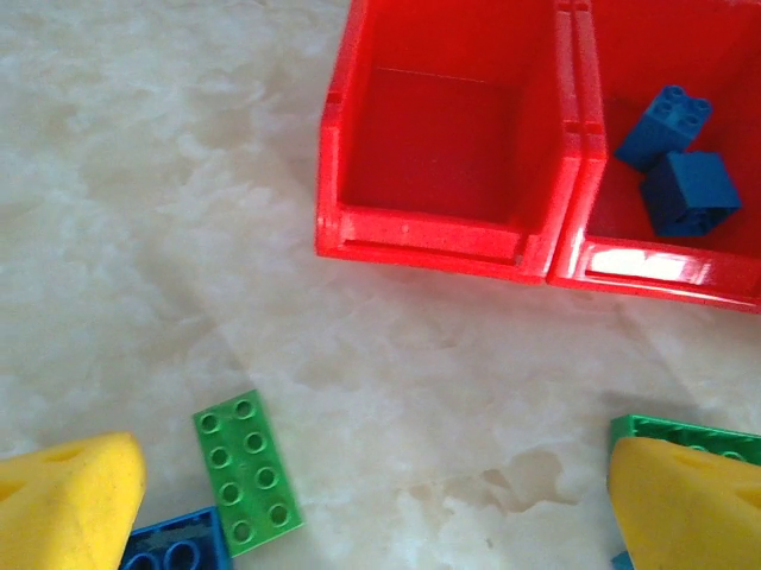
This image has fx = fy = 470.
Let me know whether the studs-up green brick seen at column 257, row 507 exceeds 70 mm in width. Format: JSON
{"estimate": false}

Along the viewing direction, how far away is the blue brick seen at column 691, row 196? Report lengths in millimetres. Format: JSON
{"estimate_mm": 259}

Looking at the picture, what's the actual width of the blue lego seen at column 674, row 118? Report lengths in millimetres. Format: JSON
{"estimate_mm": 31}

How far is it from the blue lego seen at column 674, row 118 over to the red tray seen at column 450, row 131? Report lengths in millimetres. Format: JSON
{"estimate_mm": 133}

